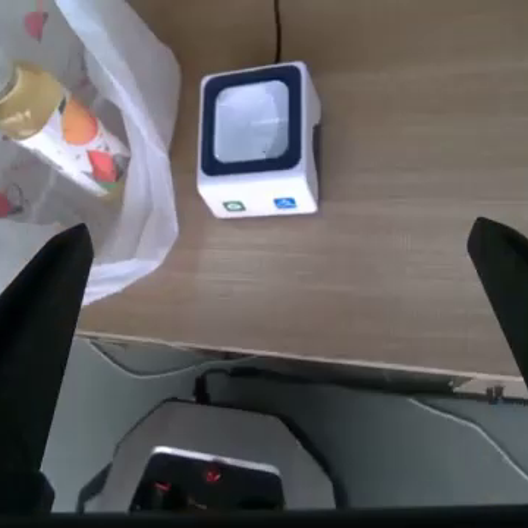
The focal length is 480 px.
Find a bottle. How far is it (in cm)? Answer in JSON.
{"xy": [28, 104], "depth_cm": 36.4}
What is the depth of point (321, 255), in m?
0.401
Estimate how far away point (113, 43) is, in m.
0.390
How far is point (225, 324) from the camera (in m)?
0.408
